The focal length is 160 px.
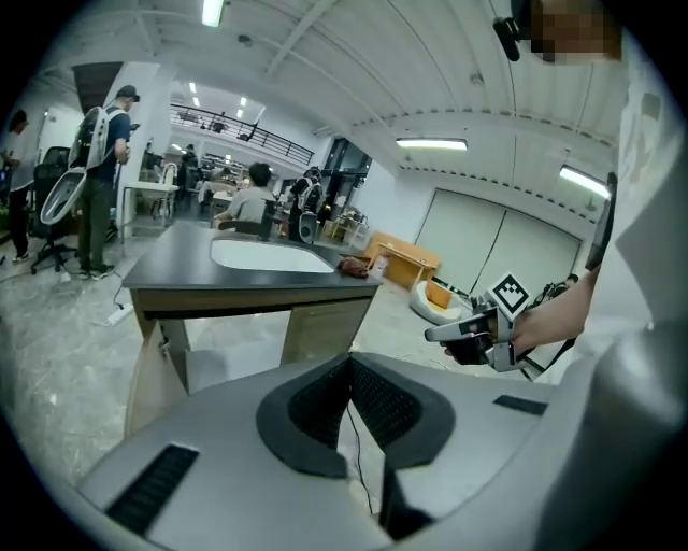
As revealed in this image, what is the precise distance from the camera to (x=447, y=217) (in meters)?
3.384

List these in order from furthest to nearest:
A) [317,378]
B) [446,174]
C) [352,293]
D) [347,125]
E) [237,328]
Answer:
[446,174] → [347,125] → [237,328] → [352,293] → [317,378]

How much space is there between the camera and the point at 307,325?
53.4cm

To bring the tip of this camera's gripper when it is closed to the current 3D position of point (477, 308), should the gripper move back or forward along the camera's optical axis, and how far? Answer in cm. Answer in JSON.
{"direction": "forward", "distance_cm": 13.7}

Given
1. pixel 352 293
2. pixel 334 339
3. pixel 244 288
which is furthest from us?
pixel 334 339

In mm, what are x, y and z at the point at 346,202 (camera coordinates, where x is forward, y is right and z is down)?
(5834, -12, -2668)

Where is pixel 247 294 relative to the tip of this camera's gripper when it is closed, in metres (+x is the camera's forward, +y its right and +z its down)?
(0.235, -0.240, -0.005)

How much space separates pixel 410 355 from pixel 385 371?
1.698 metres

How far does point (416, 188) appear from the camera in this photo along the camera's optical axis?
12.535 ft

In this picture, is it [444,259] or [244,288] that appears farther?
[444,259]

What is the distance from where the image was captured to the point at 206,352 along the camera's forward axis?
59.2cm

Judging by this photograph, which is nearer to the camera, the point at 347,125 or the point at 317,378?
the point at 317,378

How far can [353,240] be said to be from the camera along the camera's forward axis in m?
4.660

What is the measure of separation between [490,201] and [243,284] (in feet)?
14.458

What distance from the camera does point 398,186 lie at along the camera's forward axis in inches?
163.67

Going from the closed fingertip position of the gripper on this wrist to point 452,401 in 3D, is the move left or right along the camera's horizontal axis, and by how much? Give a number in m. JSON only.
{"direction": "right", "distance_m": 0.031}

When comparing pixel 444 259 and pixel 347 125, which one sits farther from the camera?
pixel 444 259

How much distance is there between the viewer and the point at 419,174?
372.4cm

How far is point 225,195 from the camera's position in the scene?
201.3 cm

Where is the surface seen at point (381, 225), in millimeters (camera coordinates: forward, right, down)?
(4537, 983, -1392)

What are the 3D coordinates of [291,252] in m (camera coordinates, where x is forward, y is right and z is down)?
(0.682, -0.239, -0.092)

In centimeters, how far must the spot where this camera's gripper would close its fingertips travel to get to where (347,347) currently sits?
77.3

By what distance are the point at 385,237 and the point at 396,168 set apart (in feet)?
6.512

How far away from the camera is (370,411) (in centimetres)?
7.6

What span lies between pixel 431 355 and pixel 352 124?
163.33 inches

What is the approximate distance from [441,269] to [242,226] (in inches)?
151.19

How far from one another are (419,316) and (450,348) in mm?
2467
